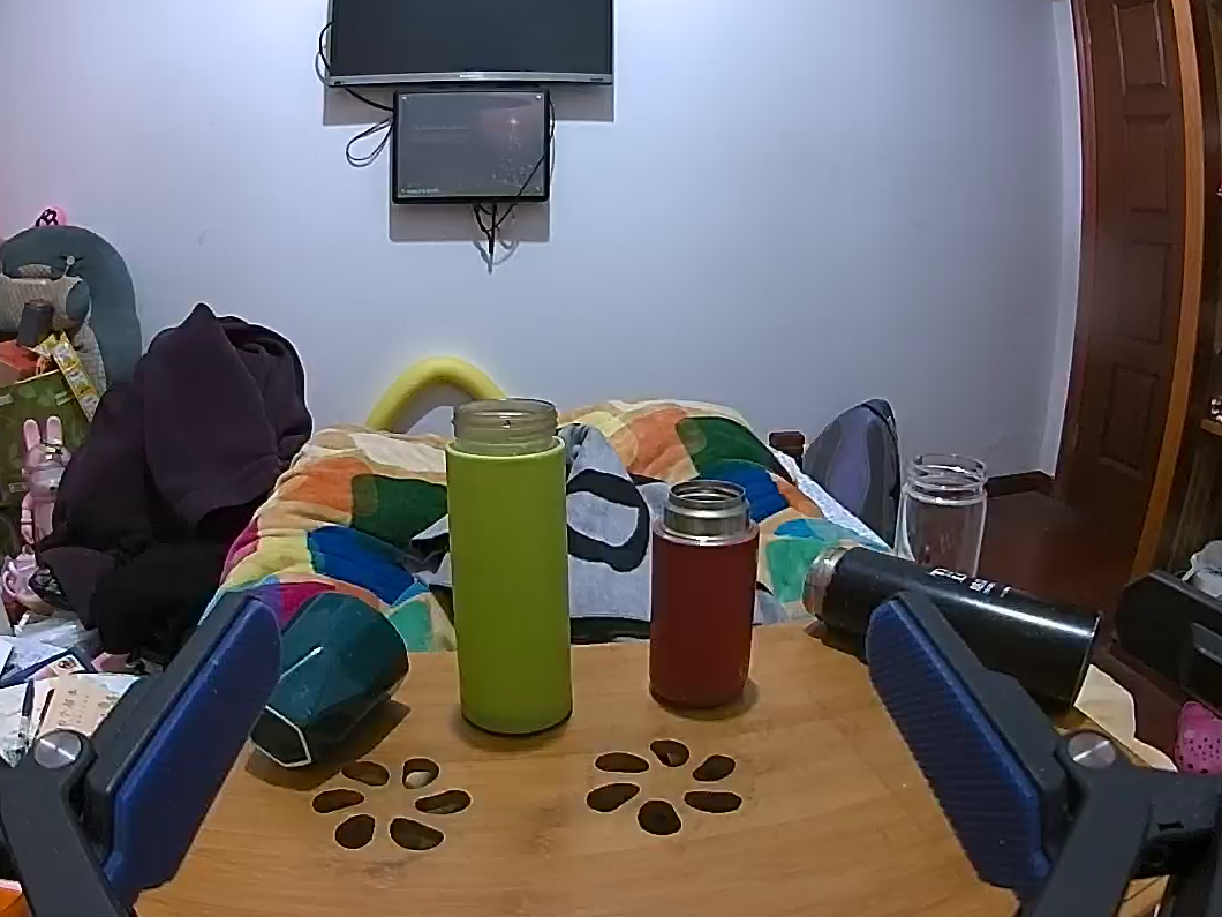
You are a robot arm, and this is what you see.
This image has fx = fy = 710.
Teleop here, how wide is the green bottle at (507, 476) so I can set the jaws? 5.9 centimetres
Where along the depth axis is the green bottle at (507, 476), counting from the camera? 34.0 centimetres
